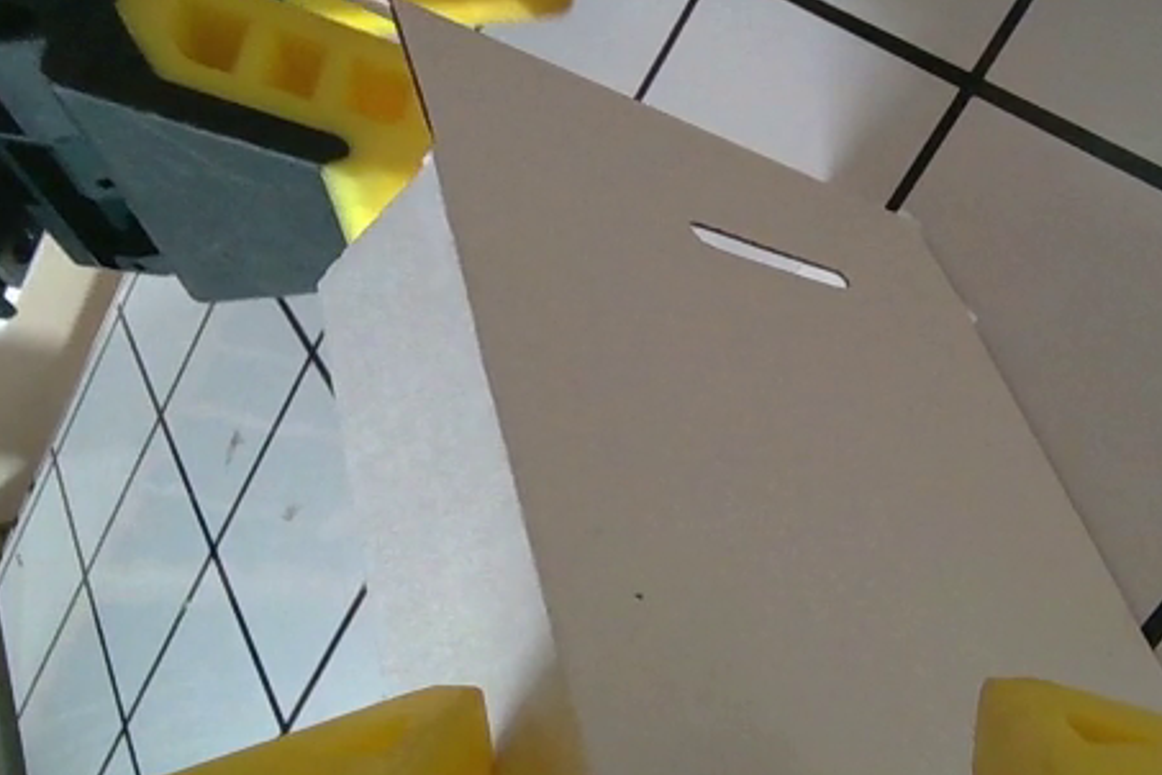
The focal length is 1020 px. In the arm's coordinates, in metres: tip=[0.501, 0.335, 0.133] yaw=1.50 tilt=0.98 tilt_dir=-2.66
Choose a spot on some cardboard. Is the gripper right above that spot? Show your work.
Cardboard: pixel (770, 499)
Spot straight below the gripper: (732, 736)
Offset right in the picture ≈ -0.012 m (measured parallel to the ground, though from here the point appears right of the landing spot)
Offset up in the picture ≈ 0.027 m
Picture right, in the arm's axes = (cos(yaw), sin(yaw)) = (cos(1.50), sin(1.50)) = (0.071, 0.997)
Picture up, in the arm's axes = (-sin(yaw), cos(yaw)) = (-0.997, 0.071)
Move = offset right · picture right + offset up · picture up = -0.012 · (0.071, 0.997) + 0.027 · (-0.997, 0.071) = (-0.028, -0.010) m
Goal = tip + move = (0.501, 0.335) + (-0.028, -0.010) = (0.473, 0.325) m
Length of the move = √((-0.028)² + (-0.010)²) = 0.030 m
Lined up (within 0.02 m)? 0.030 ≥ 0.02, so no
